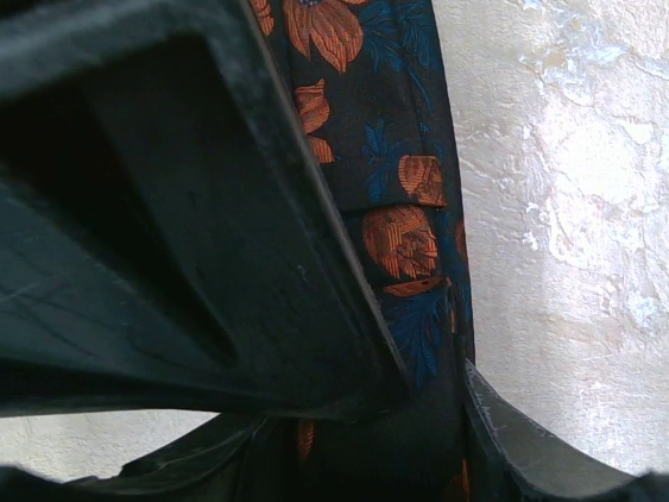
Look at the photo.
1. Euclidean distance, fingertips → the fabric @ [354, 43]? (in inches)
4
